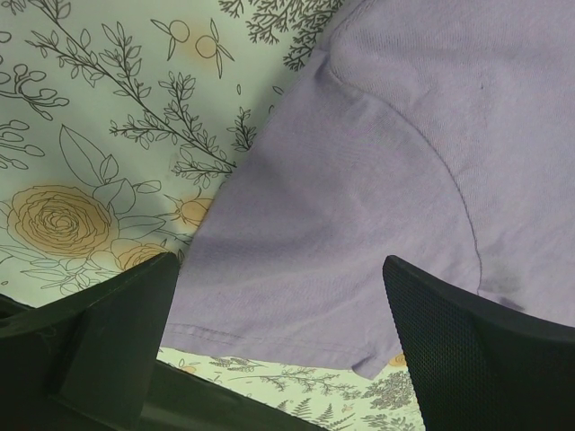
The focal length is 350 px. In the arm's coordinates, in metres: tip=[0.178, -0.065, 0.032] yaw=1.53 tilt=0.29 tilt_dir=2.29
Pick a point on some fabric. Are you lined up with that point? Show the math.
Fabric: at (418, 144)
Going straight down, the gripper lands at: (268, 229)
Offset right in the picture ≈ 0.065 m
Offset up in the picture ≈ 0.039 m
Picture right, in the arm's axes = (cos(yaw), sin(yaw)) = (cos(1.53), sin(1.53)) = (0.041, 0.999)
Picture up, in the arm's axes = (-sin(yaw), cos(yaw)) = (-0.999, 0.041)
Move = offset right · picture right + offset up · picture up = 0.065 · (0.041, 0.999) + 0.039 · (-0.999, 0.041) = (-0.036, 0.067) m
New position = tip + move = (0.178, -0.065) + (-0.036, 0.067) = (0.142, 0.002) m
Distance to move = √((-0.036)² + 0.067²) = 0.076 m
Lined up (within 0.02 m)? 0.076 ≥ 0.02, so no
